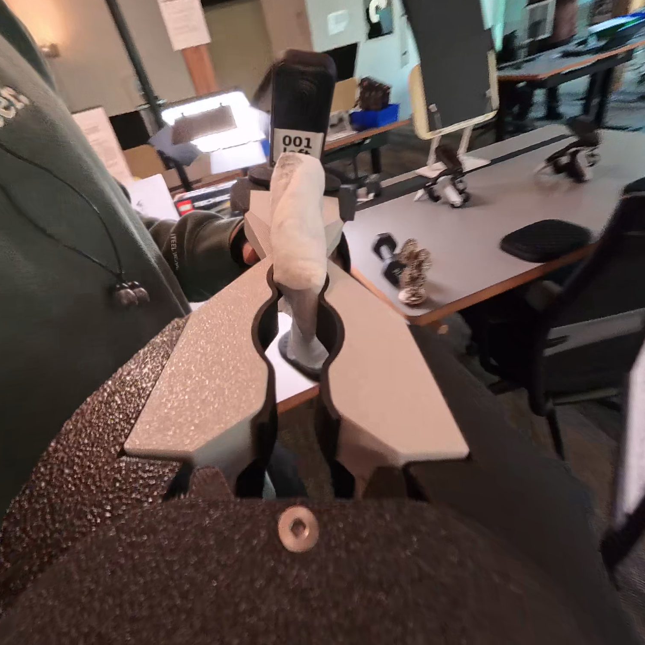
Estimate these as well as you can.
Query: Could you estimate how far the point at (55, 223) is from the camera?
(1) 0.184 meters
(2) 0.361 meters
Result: 1
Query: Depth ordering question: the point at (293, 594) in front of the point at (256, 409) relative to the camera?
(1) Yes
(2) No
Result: 1
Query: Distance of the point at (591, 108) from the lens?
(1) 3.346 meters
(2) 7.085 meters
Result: 1
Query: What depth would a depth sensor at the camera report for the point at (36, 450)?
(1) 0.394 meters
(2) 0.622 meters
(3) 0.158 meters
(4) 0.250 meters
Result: 3
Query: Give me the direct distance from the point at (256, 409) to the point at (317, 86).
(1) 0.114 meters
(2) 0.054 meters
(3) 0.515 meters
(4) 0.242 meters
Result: 4
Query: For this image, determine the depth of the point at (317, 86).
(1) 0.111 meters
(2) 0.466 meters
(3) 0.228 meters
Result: 3
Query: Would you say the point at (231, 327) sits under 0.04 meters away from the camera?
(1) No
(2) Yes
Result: 1
